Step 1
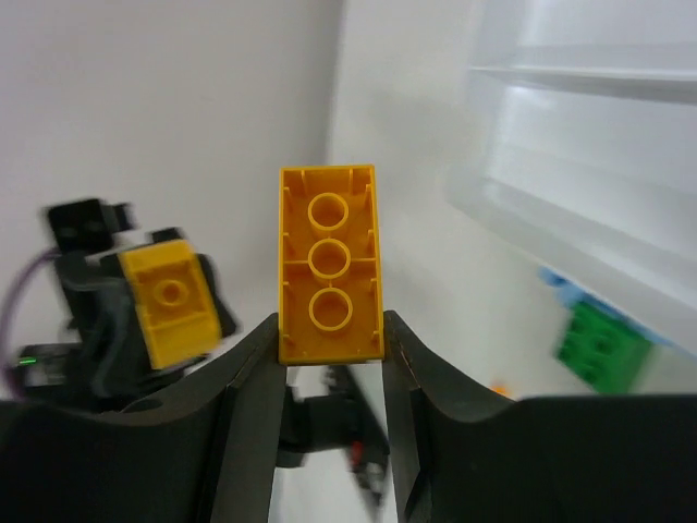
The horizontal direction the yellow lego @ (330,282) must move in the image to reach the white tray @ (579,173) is right.
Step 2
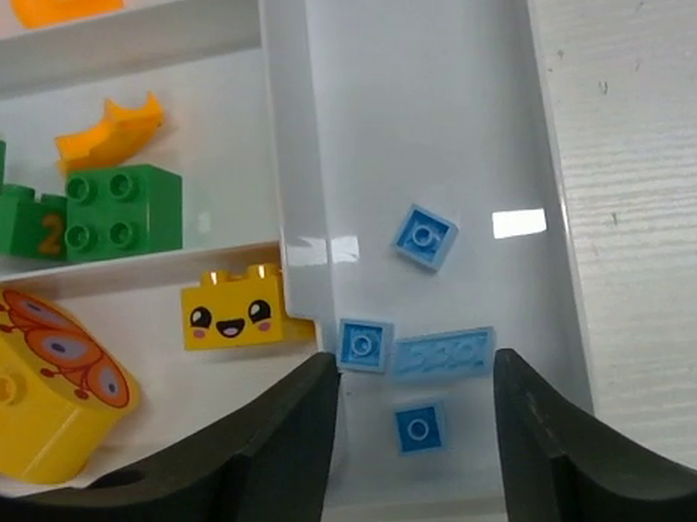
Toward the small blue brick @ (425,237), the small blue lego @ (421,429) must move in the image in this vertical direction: up.
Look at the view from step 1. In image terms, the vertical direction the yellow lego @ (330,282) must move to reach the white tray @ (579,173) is up.
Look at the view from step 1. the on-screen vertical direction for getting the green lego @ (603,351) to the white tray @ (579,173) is up
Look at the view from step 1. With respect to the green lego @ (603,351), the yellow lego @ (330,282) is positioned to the left in the frame.
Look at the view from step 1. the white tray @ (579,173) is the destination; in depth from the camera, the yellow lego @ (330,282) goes farther
